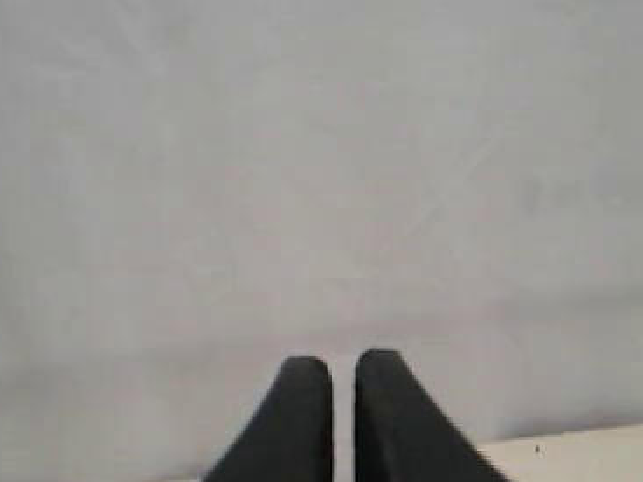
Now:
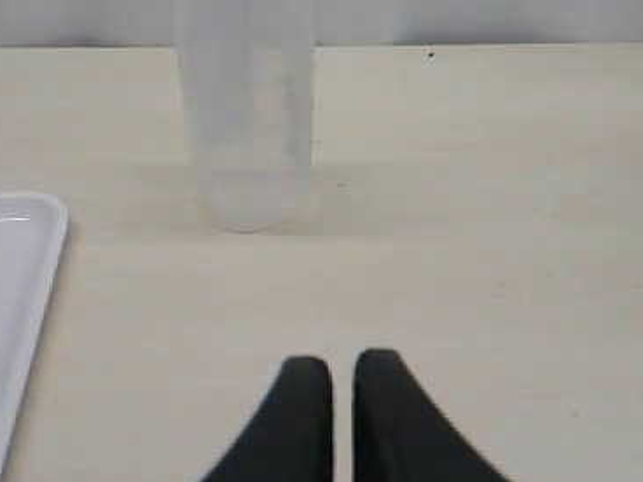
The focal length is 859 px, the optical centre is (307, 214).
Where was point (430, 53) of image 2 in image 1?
[537, 446]
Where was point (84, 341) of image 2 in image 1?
out of view
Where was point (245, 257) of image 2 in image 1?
out of view
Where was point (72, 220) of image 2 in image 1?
out of view
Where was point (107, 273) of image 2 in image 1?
out of view
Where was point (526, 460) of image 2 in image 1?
out of view
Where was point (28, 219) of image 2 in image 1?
out of view
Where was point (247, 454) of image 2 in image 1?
on the gripper
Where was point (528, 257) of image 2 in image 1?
out of view
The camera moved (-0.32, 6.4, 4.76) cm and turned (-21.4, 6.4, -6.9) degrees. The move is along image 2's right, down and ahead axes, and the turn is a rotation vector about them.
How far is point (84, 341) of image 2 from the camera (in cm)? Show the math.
Same point in image 1: out of view, so can't triangulate
Depth by eye ≈ 42.2 cm
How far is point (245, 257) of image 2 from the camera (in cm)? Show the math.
Same point in image 1: out of view, so can't triangulate
Depth by eye ≈ 48.0 cm
